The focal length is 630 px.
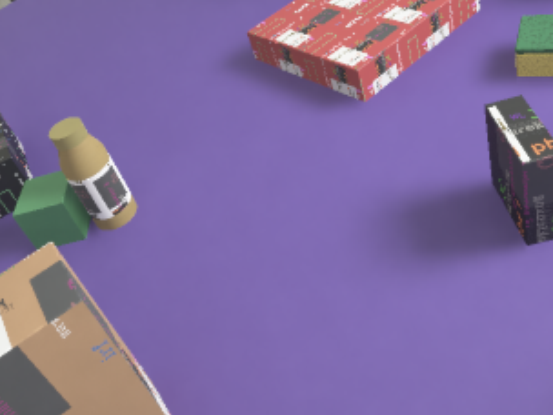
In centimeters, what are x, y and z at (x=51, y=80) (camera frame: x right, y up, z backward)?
(-31.5, 17.7, -84.8)

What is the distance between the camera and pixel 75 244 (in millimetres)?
588

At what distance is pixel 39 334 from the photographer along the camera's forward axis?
31.3 centimetres

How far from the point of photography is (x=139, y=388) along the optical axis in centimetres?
37.1

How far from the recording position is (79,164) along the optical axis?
53.5cm

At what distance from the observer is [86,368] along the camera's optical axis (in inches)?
13.45

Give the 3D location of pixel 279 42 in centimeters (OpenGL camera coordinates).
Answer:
(0.3, 18.1, -67.2)

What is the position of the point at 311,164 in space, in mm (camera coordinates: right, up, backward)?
(32, 40, -576)

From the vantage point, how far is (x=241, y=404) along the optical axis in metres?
0.430

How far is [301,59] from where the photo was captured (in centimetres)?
65.8

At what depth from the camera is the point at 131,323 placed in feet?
1.651

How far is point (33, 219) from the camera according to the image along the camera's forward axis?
566 millimetres
